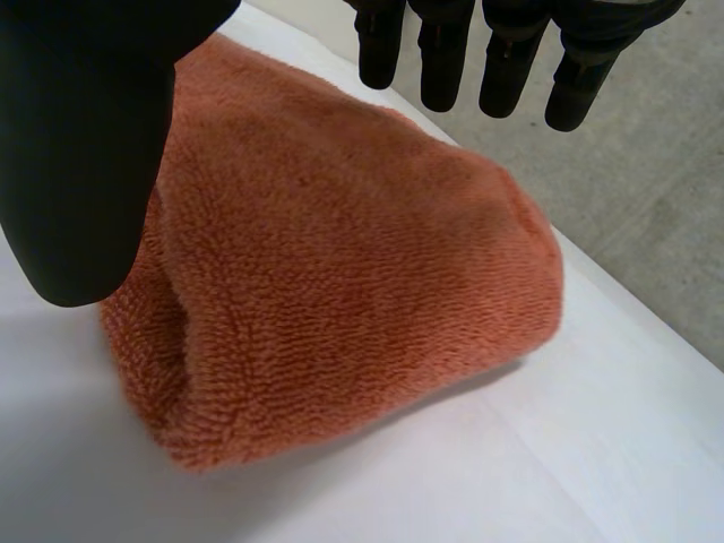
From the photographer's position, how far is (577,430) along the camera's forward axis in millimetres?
227

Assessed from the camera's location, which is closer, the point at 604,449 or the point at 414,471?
the point at 414,471

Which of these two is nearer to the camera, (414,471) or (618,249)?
(414,471)

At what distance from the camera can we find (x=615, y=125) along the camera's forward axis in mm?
644

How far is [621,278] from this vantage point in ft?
2.12

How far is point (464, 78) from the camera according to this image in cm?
79.5

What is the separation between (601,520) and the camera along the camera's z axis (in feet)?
0.59

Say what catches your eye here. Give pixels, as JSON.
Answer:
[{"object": "towel", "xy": [341, 260]}]

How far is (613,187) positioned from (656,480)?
1.712 feet

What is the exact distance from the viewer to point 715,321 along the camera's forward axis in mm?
579

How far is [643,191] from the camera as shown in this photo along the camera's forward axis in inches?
24.61

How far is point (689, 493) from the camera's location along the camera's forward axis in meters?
0.24

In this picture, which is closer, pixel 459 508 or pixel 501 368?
pixel 459 508

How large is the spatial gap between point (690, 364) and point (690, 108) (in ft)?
1.13

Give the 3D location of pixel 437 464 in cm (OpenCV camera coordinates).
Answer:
(2.8, 6.9, 15.7)

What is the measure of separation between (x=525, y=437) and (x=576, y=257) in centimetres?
46.6

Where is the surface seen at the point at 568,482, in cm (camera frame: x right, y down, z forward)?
(9.0, 9.2, 18.9)

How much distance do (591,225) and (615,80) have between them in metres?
0.21
